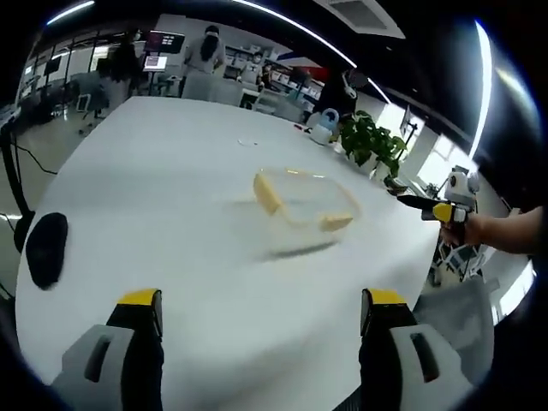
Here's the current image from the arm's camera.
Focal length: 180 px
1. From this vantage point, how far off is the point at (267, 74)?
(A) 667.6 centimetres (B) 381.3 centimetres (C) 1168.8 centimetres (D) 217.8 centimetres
B
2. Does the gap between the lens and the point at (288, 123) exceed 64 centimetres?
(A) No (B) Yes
B
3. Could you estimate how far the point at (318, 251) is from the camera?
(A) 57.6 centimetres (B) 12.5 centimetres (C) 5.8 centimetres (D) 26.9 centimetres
D
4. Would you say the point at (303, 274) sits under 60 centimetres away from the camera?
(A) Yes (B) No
A
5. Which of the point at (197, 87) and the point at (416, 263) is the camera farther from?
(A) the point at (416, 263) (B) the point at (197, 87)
B
